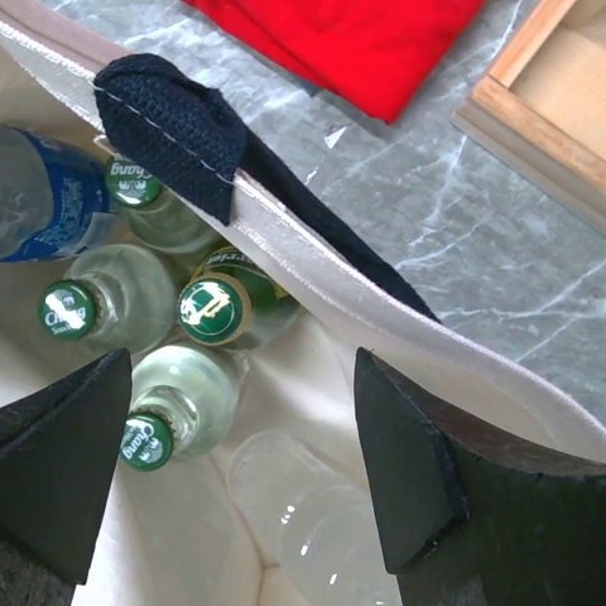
(1) Is the blue-labelled bottle near (x=15, y=195) closer to the image's right edge than to its left edge?
Solution: no
(2) To push the blue-labelled bottle near (x=15, y=195) aside, should the gripper travel along the left or right part of the frame?
Solution: left
